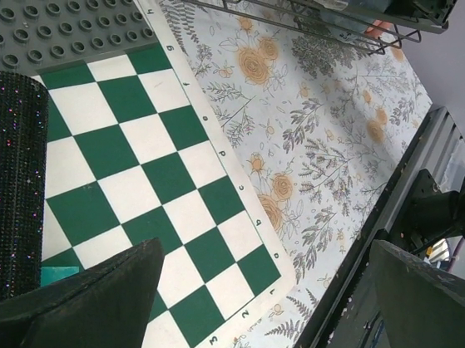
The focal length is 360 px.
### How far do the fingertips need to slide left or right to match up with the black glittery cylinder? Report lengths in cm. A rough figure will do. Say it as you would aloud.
left fifteen centimetres

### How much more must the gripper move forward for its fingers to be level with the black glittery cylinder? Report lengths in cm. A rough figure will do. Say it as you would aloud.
five centimetres

